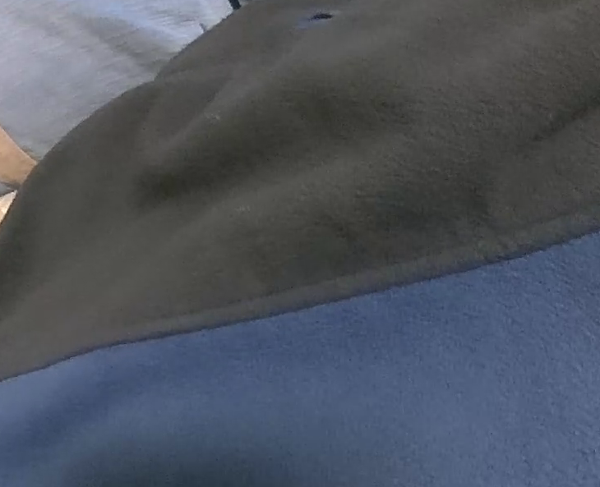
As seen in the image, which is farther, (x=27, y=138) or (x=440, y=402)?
(x=27, y=138)

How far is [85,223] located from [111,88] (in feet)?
0.502

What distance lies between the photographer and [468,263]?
167 mm

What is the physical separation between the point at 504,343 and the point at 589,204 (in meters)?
0.048

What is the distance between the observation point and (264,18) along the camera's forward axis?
0.843 feet

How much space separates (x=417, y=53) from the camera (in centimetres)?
18.1

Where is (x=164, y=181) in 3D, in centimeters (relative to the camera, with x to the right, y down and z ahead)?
(-5.1, -2.4, 23.2)

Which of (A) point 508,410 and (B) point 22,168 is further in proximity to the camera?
(B) point 22,168

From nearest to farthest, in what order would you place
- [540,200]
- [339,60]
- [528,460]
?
[528,460], [540,200], [339,60]

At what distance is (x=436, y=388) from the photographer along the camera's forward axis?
5.92 inches

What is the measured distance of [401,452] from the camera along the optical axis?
143mm

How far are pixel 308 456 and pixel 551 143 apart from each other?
0.109m

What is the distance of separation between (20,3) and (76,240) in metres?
0.194

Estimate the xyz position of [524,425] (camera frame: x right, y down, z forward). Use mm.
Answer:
(55, 40, 135)

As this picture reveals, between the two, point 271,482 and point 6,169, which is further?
point 6,169

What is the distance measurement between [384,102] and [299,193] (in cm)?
3.8

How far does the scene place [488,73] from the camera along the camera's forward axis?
0.169m

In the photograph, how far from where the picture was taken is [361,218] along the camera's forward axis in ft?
0.590

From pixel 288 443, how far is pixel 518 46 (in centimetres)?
13.2

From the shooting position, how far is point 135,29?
340mm

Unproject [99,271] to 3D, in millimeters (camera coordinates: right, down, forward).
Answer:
(-75, 9, 222)

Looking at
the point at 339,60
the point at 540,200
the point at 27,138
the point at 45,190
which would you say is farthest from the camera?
the point at 27,138

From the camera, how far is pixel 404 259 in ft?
0.571
